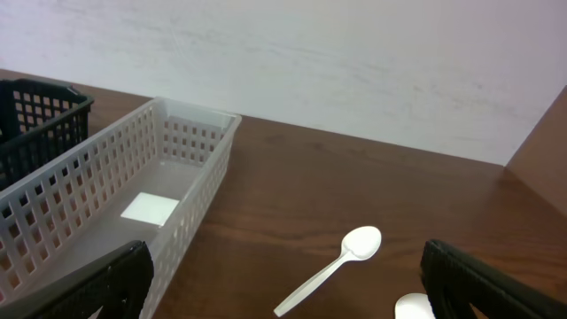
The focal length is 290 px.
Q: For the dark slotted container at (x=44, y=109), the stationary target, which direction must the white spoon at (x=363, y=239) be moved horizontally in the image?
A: left
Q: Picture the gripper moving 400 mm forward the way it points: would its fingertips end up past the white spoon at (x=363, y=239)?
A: yes
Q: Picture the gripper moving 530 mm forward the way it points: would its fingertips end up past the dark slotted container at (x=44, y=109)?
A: yes
